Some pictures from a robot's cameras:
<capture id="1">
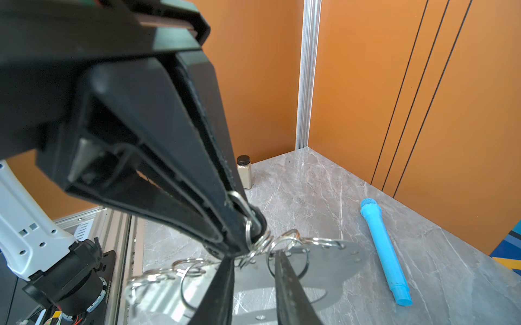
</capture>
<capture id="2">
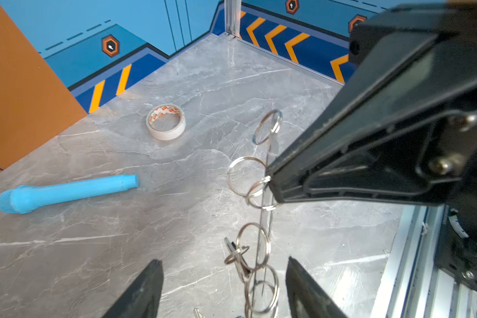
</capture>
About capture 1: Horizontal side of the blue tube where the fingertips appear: left
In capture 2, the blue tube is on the left.
